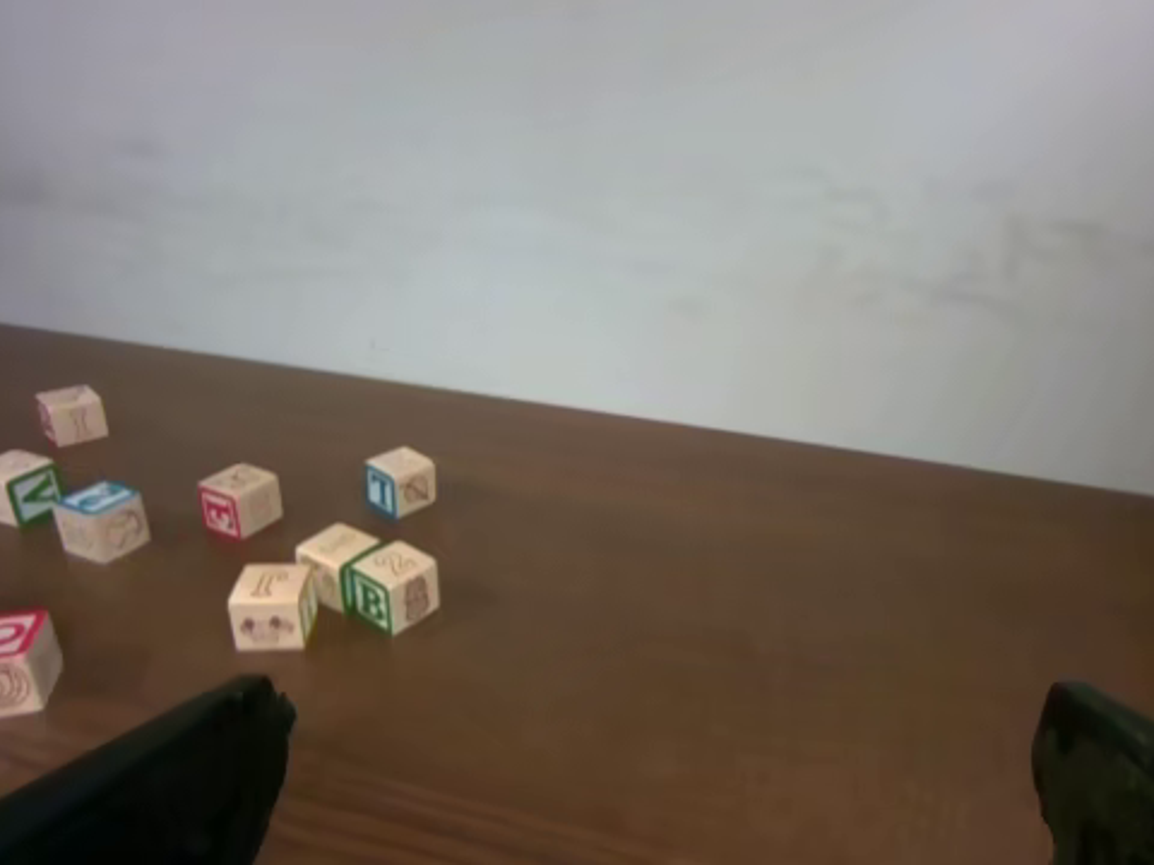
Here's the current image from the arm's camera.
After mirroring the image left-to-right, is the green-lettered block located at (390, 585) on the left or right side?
right
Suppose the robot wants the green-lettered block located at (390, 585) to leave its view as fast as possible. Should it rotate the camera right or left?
right
